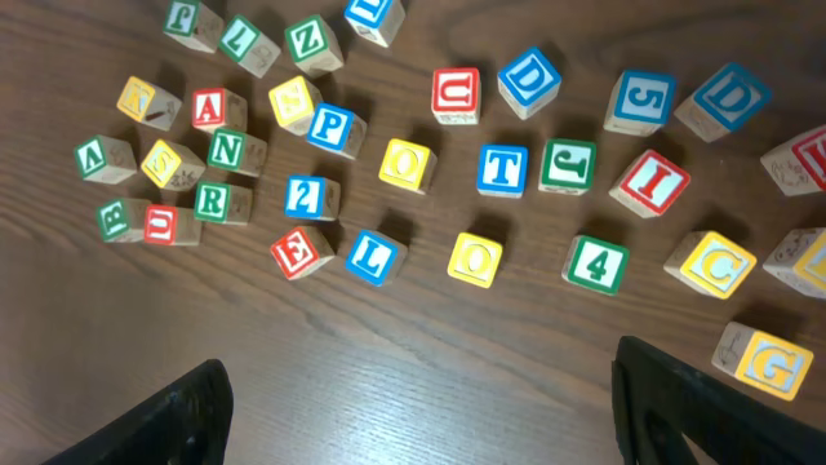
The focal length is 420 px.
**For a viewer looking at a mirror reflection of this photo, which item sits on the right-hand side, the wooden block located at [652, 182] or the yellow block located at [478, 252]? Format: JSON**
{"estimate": "the yellow block"}

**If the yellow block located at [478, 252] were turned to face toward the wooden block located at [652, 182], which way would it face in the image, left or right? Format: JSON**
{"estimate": "right"}

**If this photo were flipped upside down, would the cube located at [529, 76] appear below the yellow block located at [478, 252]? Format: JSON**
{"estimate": "yes"}

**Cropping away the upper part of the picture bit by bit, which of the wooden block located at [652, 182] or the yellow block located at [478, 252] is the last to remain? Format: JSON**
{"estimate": "the yellow block"}

